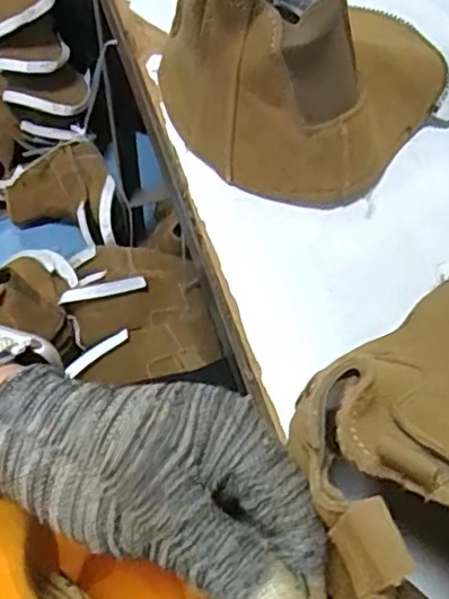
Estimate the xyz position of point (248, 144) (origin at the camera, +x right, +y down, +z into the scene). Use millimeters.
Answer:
(15, -95, 407)

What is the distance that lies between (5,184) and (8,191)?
17 millimetres

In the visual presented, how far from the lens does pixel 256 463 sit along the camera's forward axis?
240 millimetres

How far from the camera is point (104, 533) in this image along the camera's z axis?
229 mm

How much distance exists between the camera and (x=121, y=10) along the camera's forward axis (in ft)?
1.79

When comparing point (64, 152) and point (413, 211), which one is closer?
point (413, 211)

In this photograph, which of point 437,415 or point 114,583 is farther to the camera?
point 114,583

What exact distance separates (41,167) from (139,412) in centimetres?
118.4

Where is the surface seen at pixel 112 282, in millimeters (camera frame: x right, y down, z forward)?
(-189, -29, 1143)

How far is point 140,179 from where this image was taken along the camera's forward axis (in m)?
1.20

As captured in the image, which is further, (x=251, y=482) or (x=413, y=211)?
(x=413, y=211)

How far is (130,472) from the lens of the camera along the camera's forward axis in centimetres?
23.0

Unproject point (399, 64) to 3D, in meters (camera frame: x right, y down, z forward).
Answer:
(0.124, -0.167, 0.464)

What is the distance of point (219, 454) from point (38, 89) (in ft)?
3.92

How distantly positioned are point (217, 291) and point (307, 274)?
57 mm

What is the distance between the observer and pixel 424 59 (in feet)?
1.55

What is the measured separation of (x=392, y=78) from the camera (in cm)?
46.0

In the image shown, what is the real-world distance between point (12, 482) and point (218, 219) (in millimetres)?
228

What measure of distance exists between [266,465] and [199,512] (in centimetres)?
2.9

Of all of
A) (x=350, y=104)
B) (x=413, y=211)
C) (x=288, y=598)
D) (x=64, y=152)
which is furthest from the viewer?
(x=64, y=152)

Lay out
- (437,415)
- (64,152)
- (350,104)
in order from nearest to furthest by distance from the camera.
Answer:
1. (437,415)
2. (350,104)
3. (64,152)

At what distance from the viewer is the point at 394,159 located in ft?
1.51

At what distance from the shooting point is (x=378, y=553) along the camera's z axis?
192mm
